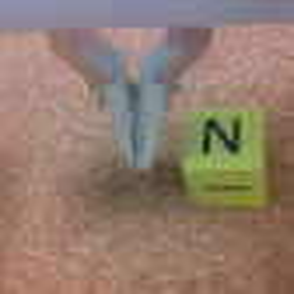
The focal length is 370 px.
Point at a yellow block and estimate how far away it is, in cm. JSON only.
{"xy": [225, 162], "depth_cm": 14.7}
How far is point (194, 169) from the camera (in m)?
0.150
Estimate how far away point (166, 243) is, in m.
0.178
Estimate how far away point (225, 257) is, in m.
0.167
